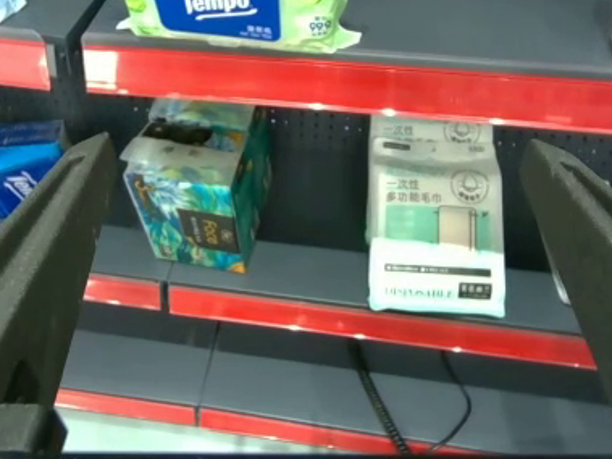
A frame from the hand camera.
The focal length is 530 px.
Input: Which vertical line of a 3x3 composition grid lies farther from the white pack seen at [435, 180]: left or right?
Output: left
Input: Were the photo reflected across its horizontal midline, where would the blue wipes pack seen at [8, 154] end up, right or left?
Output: left
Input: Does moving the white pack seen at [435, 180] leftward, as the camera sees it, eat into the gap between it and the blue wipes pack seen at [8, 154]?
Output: yes
